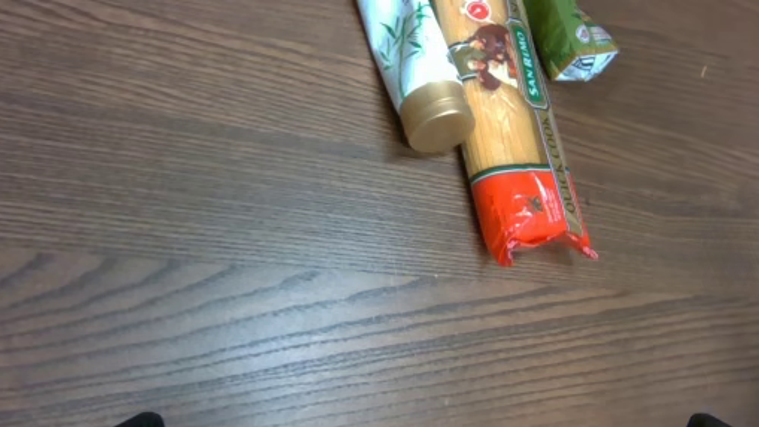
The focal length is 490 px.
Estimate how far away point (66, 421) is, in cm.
23.5
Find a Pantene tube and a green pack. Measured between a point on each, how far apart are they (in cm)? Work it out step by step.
Pantene tube: pixel (406, 39), depth: about 33.2 cm
Green pack: pixel (579, 50), depth: about 38.8 cm
Gap across the image: about 13.9 cm
Depth gap = 38.8 - 33.2 = 5.6 cm
Straight-line distance = sqrt(gap across the image^2 + depth gap^2) = sqrt(13.9^2 + 5.6^2) = 15.0 cm
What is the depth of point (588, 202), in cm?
40.4
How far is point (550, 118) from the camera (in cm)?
37.5
